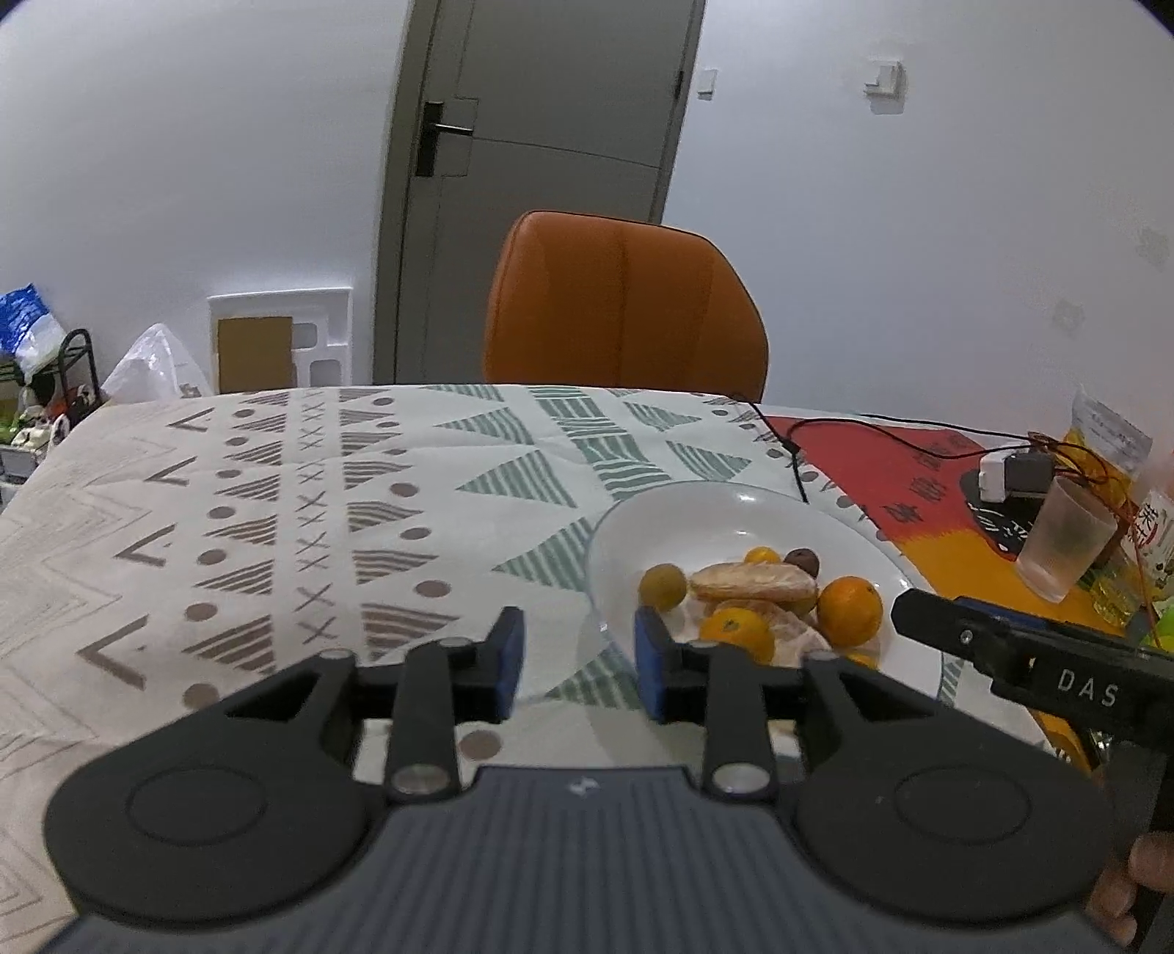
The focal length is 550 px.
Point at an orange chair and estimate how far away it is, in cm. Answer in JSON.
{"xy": [624, 301], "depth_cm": 79.4}
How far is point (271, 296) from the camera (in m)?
1.333
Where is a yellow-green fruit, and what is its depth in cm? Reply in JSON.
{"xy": [662, 585], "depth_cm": 28.0}
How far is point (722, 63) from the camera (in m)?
1.210
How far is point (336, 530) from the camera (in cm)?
29.7
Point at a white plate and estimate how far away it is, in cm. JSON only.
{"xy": [661, 507], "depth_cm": 32.3}
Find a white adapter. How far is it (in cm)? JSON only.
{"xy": [995, 474], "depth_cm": 50.7}
